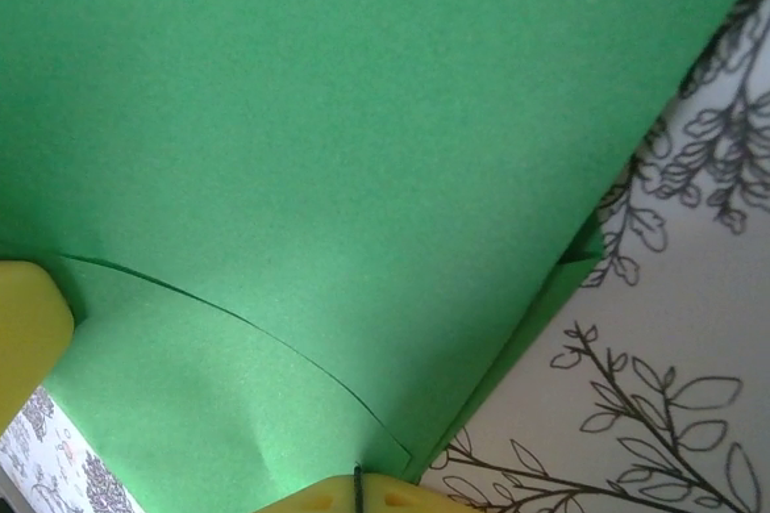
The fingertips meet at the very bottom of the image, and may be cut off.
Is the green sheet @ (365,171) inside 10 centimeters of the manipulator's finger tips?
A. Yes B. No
A. Yes
